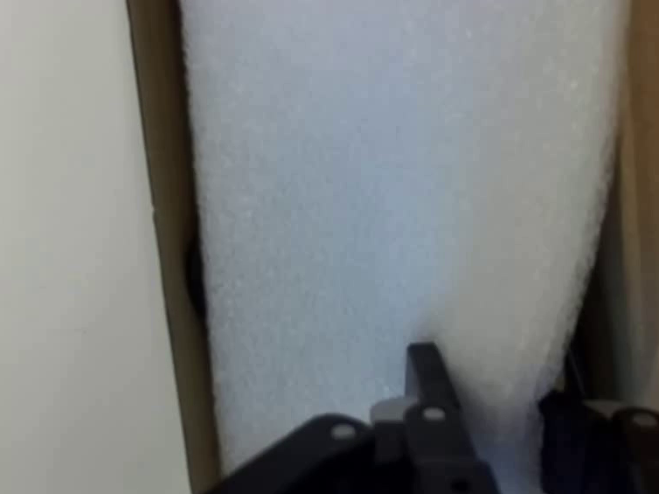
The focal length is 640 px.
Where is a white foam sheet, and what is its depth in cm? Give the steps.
Pixel: (405, 119)
Endpoints: (205, 262), (590, 262)
Apparent span = 590 − 205 = 385 px
Physical span ≈ 11.9 cm
Distance from the camera = focal length × physical span ÷ apparent span = 640 × 11.9 ÷ 385 = 19.8 cm
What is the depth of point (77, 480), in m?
0.237
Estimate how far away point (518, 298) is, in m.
0.180
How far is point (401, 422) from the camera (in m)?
0.136
